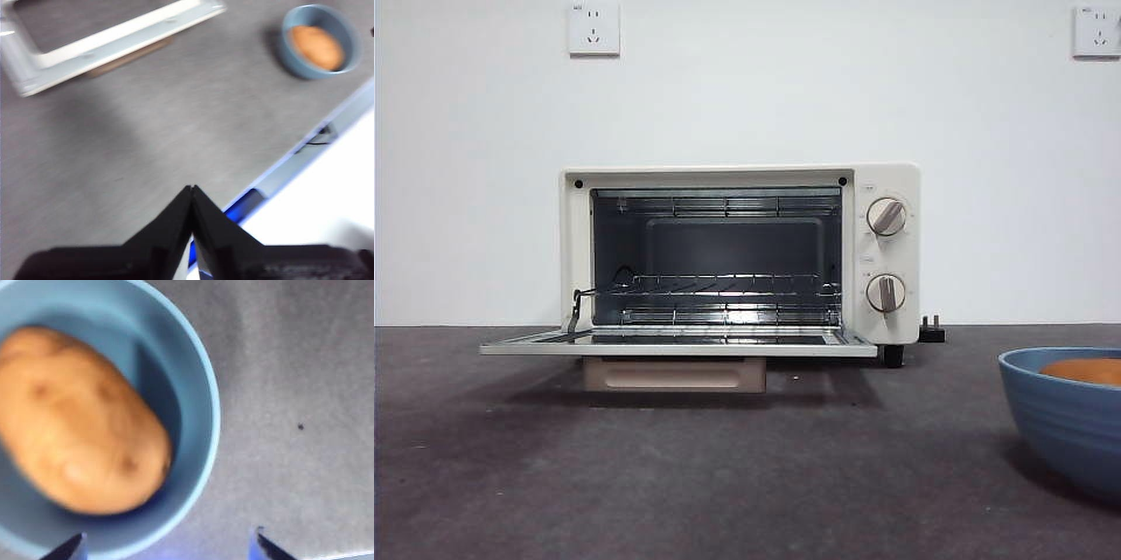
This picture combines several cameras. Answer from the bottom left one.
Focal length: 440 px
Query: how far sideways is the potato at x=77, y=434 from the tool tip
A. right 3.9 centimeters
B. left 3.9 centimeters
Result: B
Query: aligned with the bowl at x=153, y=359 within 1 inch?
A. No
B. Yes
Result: A
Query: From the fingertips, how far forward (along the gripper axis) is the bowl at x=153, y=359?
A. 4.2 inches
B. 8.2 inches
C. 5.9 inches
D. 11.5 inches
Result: A
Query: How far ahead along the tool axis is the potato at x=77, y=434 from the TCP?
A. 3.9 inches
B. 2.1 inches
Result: B
